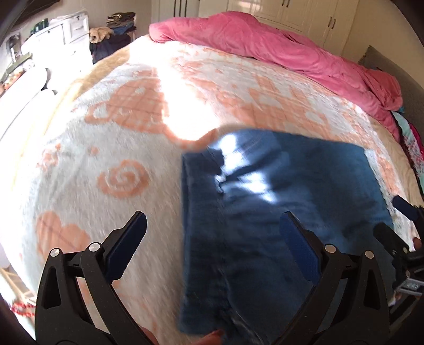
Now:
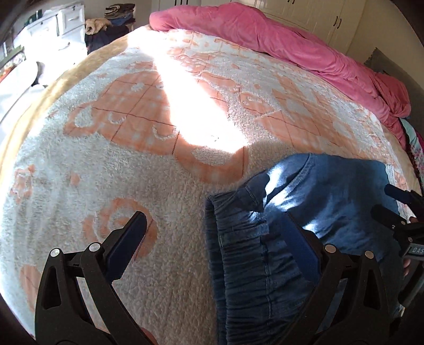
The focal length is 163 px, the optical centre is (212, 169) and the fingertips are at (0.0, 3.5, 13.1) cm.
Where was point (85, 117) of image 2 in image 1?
[102, 111]
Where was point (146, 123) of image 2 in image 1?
[146, 115]
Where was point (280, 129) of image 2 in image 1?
[247, 116]
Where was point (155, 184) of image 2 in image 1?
[150, 151]
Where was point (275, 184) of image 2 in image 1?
[230, 147]
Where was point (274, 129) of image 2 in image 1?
[241, 116]
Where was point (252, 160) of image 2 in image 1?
[218, 135]
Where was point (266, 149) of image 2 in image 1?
[231, 129]
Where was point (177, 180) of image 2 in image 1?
[165, 149]
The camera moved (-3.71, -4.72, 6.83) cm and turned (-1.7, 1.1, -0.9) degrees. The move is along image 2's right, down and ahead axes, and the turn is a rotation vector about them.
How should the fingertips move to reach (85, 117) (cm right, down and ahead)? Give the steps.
Match in image 1: (102, 111)
Lens distortion: too large to triangulate
Depth ≈ 16.7 cm
Right of the camera ≈ -17.4 cm
Down from the camera ≈ -7.1 cm
From the fingertips = (right, down, depth) - fingertips = (-17.4, -7.1, 16.7) - (0.0, 3.5, 13.1) = (-17.4, -10.6, 3.6) cm
Between the fingers? no
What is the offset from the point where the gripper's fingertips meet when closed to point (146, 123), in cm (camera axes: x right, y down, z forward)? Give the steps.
Match in image 1: (146, 115)
Lens distortion: too large to triangulate
Depth ≈ 17.9 cm
Right of the camera ≈ -7.8 cm
Down from the camera ≈ -5.4 cm
From the fingertips = (right, down, depth) - fingertips = (-7.8, -5.4, 17.9) - (0.0, 3.5, 13.1) = (-7.8, -8.9, 4.8) cm
Between the fingers? no
